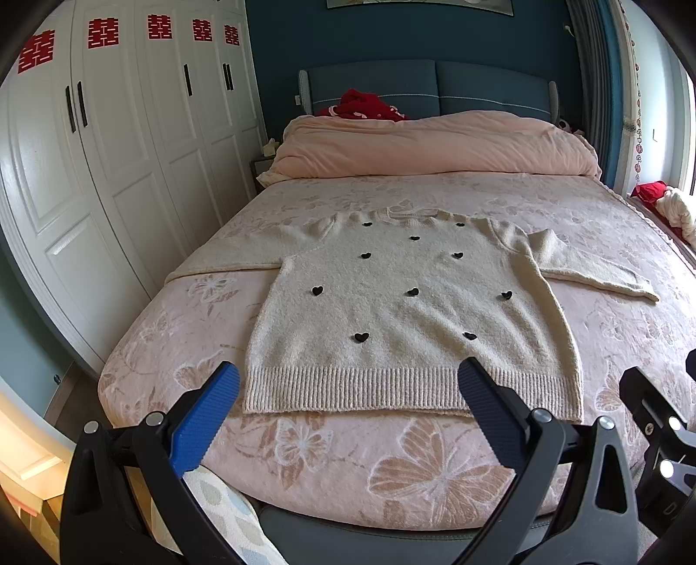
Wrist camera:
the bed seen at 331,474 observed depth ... 22 cm.
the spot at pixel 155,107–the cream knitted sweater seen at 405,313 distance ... 144 cm.
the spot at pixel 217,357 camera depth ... 35 cm.
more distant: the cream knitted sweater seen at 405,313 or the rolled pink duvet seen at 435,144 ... The rolled pink duvet.
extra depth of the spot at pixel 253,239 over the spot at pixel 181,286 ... 13 cm.
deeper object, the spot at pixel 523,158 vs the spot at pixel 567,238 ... The spot at pixel 523,158.
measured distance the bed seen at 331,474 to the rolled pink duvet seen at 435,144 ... 110 cm.
